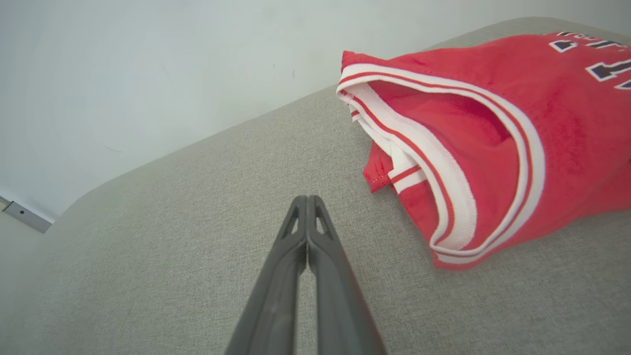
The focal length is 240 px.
> Do you think pixel (177,40) or pixel (469,134) is closer to the camera?
Pixel (469,134).
> Can you tell how far pixel (78,127) is from the camera? Round it.
62 centimeters.
> Which is further off, pixel (349,94) or the garment @ (493,133)?
Pixel (349,94).
> How much distance separates the camera from pixel (540,232)? Round it.
12 centimeters.
> How far is pixel (349,94) from the garment @ (493,133)? Round it.
10 centimeters.
